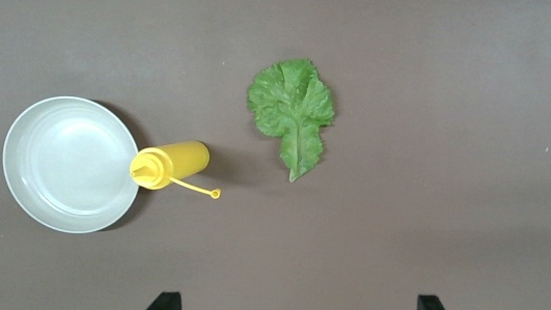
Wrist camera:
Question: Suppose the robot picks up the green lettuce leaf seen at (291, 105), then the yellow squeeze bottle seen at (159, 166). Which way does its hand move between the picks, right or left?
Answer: Left.

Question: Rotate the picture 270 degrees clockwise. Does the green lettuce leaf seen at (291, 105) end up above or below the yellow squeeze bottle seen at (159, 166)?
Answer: Above.

